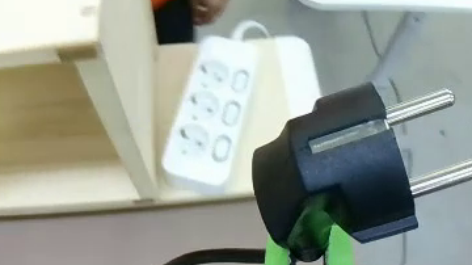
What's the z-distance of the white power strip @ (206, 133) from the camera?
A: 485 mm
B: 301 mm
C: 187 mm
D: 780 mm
A
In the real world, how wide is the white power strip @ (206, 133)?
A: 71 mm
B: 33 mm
A
